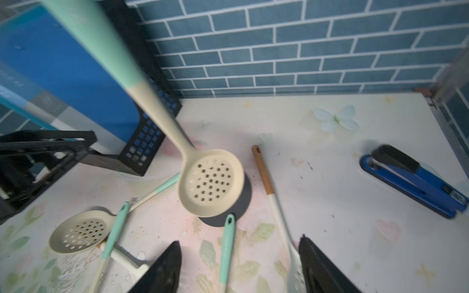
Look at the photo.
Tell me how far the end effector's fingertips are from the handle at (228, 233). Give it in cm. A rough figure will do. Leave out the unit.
26
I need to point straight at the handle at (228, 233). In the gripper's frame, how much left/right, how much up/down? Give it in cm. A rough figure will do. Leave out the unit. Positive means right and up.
-2, -20
